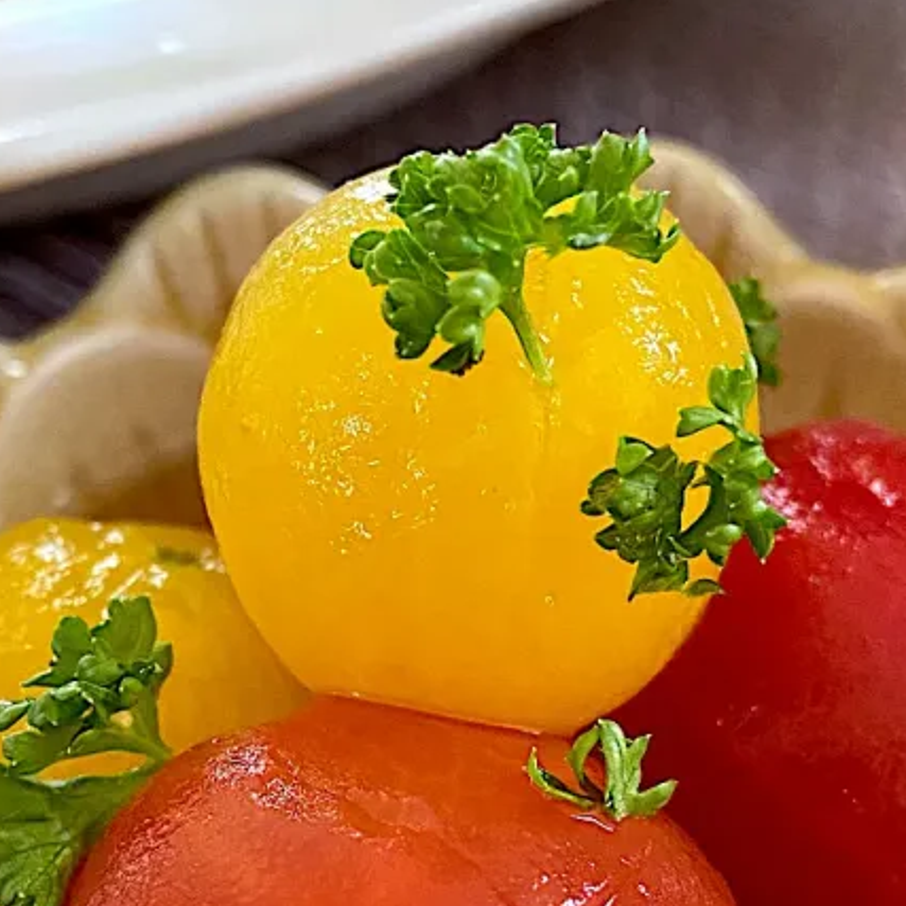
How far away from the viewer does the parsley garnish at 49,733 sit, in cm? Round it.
The camera is 17 cm from the parsley garnish at 49,733.
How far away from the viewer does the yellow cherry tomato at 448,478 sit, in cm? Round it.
The camera is 16 cm from the yellow cherry tomato at 448,478.
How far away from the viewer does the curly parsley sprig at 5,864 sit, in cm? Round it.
The camera is 17 cm from the curly parsley sprig at 5,864.
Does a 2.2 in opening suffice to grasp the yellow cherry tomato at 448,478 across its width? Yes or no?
Yes
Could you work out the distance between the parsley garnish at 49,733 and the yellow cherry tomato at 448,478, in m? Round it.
0.02 m or so.
